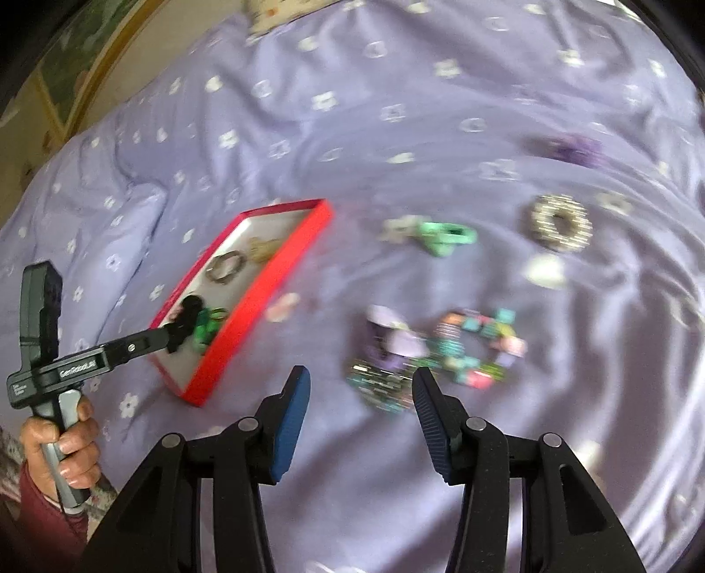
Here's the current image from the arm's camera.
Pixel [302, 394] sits 0.104 metres from the camera.
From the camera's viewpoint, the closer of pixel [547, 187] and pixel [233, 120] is pixel [547, 187].
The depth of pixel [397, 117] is 0.400 metres.
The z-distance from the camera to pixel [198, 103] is 0.426 metres.
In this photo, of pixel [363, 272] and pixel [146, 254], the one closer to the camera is pixel [363, 272].
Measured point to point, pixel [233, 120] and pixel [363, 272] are 0.514 metres apart.
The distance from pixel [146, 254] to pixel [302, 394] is 0.796 metres.
